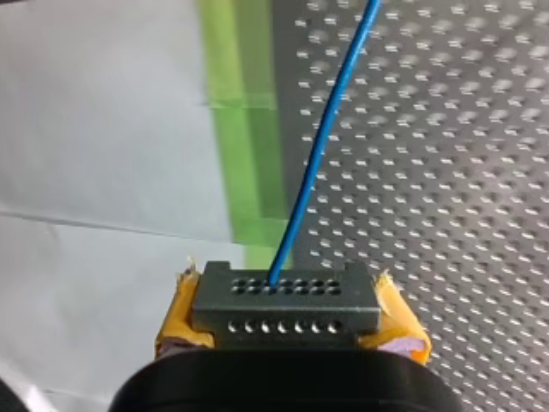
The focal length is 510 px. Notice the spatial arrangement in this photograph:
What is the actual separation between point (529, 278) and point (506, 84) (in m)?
0.153

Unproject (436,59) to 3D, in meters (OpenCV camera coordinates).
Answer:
(0.106, -0.096, 0.342)

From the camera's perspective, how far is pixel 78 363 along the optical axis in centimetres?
58.3

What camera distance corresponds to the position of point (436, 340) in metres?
0.441

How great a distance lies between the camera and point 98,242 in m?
0.482

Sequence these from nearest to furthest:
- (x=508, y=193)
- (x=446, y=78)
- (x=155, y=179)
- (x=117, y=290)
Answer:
(x=446, y=78) → (x=508, y=193) → (x=155, y=179) → (x=117, y=290)

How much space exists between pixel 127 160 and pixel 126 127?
1.12 inches

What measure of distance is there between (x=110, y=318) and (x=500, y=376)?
0.374m

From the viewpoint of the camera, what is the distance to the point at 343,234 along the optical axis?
1.358 ft

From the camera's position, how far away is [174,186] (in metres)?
0.432

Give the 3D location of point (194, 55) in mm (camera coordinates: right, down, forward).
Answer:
(-58, -109, 379)

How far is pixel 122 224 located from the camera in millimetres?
464

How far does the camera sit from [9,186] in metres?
0.481

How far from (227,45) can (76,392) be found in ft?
1.515

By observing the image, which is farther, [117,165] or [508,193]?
[117,165]

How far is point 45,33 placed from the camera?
0.402 meters

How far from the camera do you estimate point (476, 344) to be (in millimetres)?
436

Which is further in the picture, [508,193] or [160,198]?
[160,198]

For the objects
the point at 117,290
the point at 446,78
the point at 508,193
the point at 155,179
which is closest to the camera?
the point at 446,78

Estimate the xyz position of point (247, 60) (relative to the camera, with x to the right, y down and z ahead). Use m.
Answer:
(-0.019, -0.103, 0.371)

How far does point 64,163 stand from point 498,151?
13.79 inches

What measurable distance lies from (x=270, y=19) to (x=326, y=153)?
0.335 feet

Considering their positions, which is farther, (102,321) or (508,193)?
(102,321)
